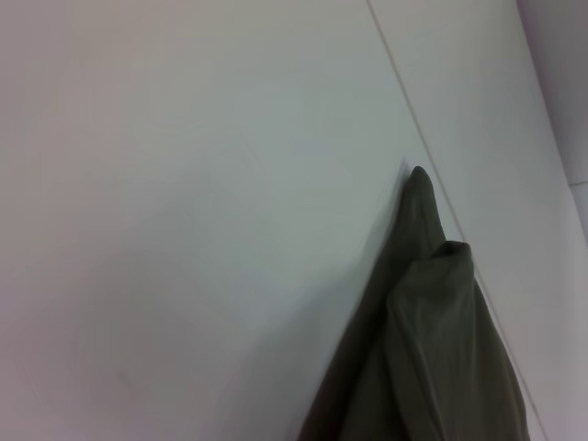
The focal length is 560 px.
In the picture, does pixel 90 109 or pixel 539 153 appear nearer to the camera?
pixel 90 109

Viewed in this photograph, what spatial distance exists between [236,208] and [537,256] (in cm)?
50.5

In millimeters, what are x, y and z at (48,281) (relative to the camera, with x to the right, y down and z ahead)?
(-51, 12, 121)

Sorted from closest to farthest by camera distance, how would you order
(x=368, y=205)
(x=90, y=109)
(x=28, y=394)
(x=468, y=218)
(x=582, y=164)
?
(x=28, y=394)
(x=90, y=109)
(x=368, y=205)
(x=468, y=218)
(x=582, y=164)

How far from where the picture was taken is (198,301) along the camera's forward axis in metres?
0.160

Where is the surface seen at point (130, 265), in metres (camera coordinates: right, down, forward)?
(-0.039, 0.010, 0.141)

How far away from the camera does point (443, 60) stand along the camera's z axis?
0.425 metres

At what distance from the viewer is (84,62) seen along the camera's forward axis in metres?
0.141

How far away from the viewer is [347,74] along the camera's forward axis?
0.277 metres

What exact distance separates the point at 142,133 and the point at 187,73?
32mm

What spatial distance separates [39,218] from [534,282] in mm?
535

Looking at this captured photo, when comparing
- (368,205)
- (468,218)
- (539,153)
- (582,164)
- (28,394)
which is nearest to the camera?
(28,394)

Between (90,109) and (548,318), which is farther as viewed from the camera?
(548,318)

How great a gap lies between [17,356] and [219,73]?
11.2cm

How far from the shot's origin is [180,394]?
0.484 feet

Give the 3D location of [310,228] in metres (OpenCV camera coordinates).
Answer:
(0.009, 0.002, 0.221)

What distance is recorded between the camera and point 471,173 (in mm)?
438

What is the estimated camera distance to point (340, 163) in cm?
25.2

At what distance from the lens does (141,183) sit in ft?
0.490

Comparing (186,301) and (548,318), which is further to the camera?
(548,318)

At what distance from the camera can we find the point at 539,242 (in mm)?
624

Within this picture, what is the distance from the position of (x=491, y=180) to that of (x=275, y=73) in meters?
0.323

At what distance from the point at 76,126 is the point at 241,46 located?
85mm
